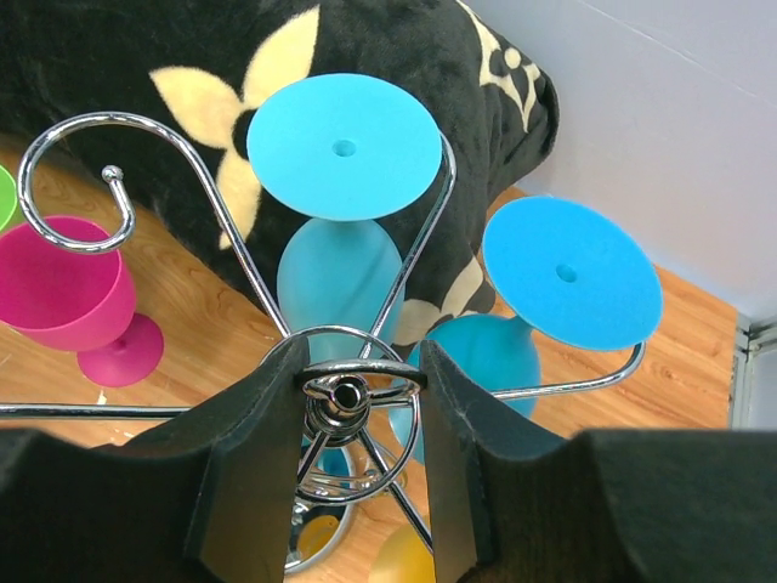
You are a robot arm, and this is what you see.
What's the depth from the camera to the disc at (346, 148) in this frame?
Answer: 18.9cm
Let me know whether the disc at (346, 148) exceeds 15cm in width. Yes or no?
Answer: No
